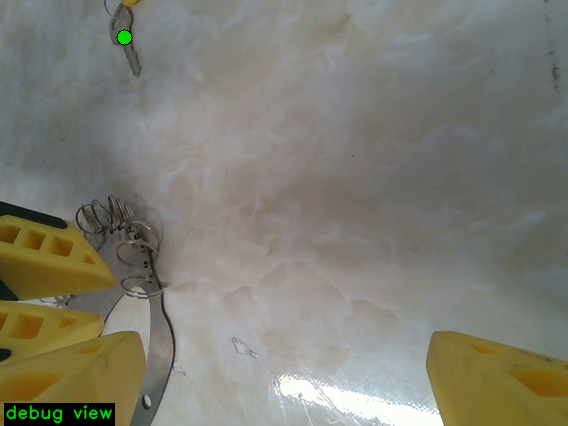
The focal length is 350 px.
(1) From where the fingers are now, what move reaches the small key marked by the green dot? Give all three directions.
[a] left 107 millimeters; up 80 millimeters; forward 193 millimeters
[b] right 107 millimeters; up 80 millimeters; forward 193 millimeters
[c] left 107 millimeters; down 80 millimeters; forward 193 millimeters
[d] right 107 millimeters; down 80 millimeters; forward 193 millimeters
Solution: a
